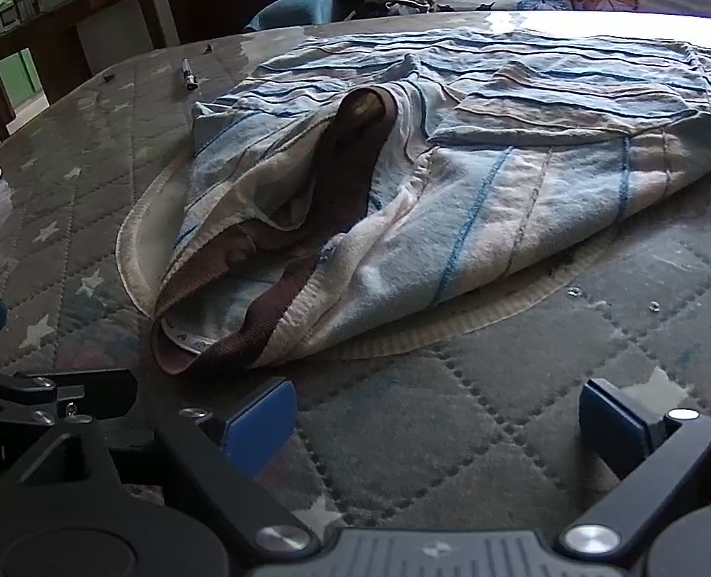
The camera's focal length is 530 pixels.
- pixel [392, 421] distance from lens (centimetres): 16.9
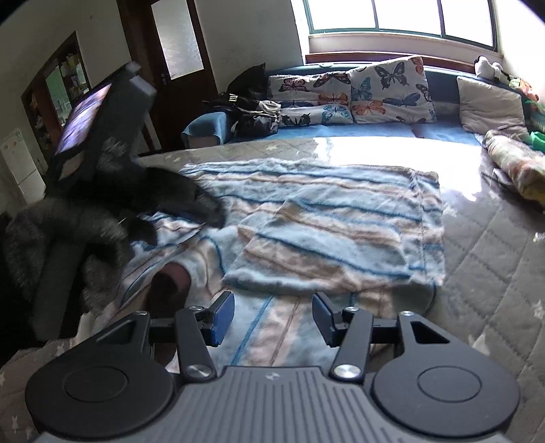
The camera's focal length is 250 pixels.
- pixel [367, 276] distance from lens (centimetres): 17.8
